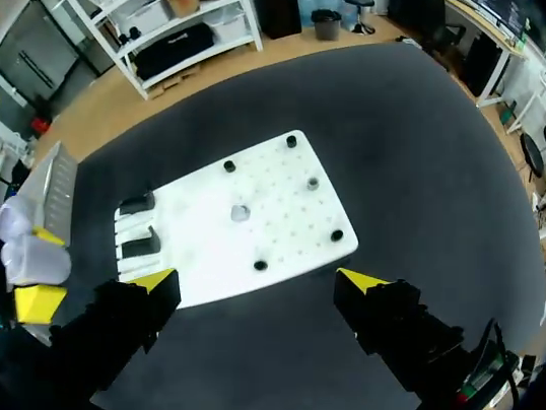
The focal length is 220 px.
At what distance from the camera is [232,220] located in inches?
8.48

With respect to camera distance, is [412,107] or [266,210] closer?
[266,210]

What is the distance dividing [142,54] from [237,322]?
7.087 feet

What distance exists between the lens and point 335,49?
32.7 cm

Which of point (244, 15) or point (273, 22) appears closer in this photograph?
point (244, 15)

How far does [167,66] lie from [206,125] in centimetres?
178.2

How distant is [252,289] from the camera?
207mm

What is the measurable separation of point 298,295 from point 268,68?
1.178 ft

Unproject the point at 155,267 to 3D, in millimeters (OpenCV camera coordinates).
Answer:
(-143, 78, 229)

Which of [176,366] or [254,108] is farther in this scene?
[254,108]

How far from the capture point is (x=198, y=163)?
277mm

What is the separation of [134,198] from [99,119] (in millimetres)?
2480

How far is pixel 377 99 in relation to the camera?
0.884 ft

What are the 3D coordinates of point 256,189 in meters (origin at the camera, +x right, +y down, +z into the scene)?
(-0.019, -0.018, 0.243)

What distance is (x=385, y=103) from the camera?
0.266m

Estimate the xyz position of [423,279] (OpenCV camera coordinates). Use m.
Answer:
(0.165, 0.083, 0.183)

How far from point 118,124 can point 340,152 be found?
7.057 feet

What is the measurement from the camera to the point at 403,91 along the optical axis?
269mm

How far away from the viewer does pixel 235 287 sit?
0.688 feet

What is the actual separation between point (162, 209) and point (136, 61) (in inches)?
77.24

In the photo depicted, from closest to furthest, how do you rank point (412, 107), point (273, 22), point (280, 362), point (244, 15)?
point (280, 362) → point (412, 107) → point (244, 15) → point (273, 22)

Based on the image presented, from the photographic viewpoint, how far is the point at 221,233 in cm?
23.1

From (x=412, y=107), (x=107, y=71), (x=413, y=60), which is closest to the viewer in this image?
(x=412, y=107)
